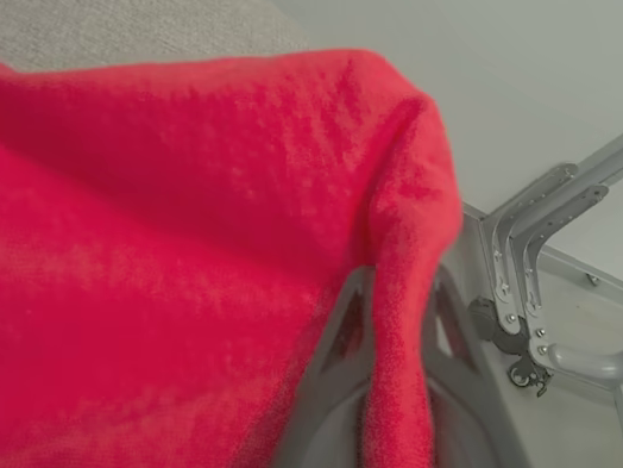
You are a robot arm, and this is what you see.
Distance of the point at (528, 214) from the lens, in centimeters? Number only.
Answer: 83.3
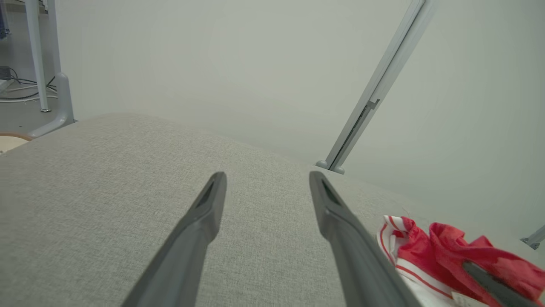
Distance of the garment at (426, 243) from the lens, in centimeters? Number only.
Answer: 23.2
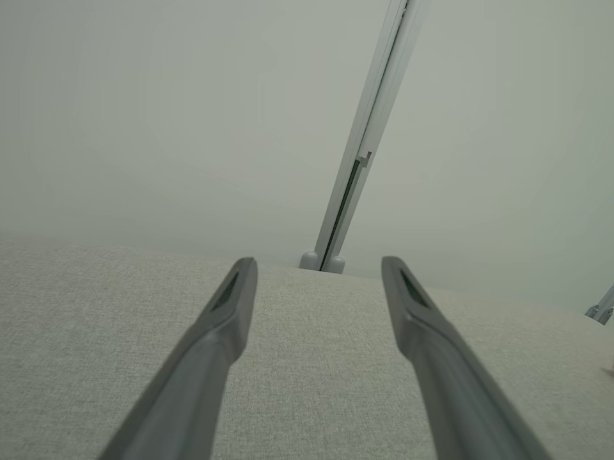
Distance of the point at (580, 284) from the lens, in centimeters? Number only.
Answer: 93.2
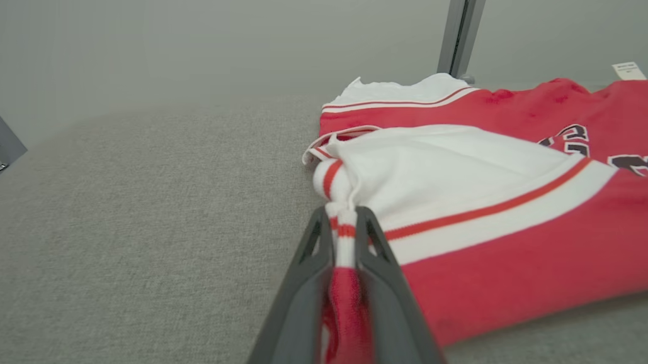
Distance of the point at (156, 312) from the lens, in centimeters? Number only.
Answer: 15.3
